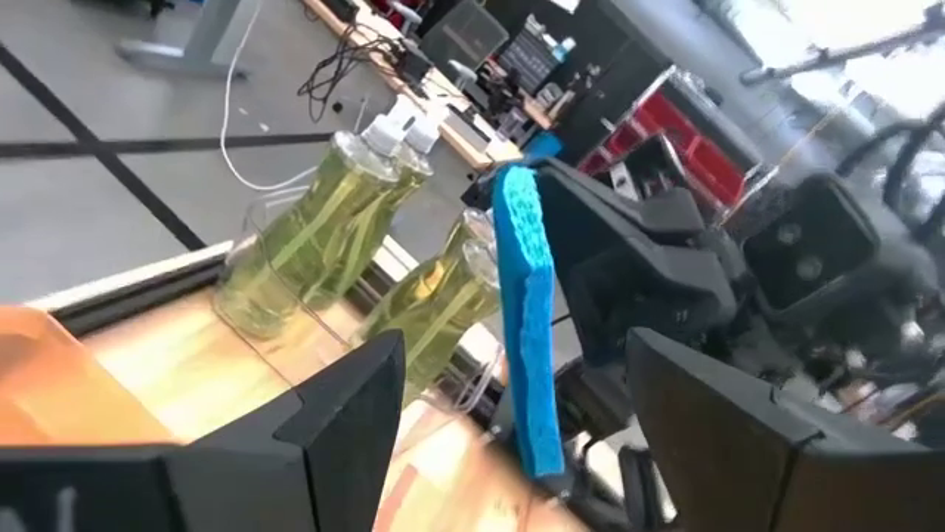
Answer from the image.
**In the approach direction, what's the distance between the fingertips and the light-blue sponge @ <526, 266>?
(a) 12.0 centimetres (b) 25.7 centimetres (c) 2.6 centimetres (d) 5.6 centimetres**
(c) 2.6 centimetres

